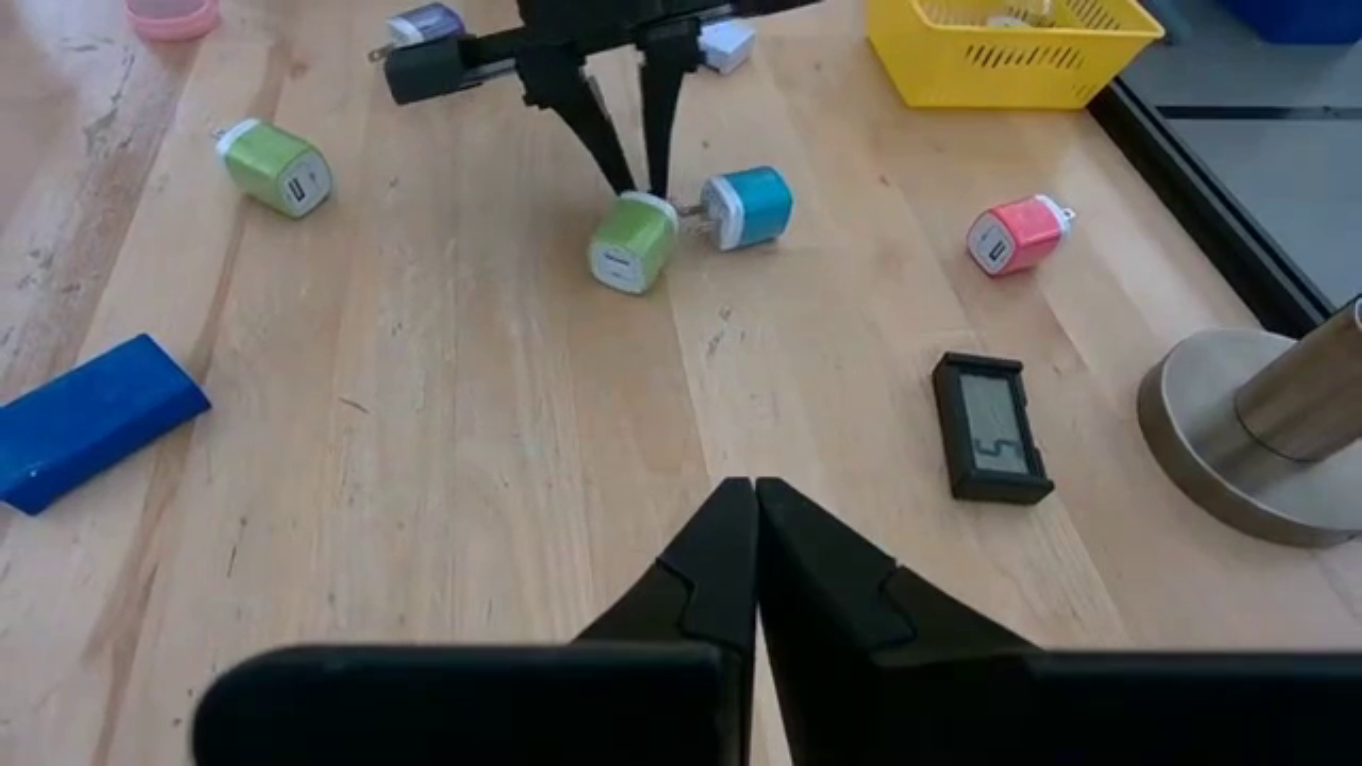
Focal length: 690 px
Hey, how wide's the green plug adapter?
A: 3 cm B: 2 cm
A
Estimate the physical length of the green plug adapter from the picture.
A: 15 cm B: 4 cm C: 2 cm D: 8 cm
B
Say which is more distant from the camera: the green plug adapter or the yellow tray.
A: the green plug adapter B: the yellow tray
B
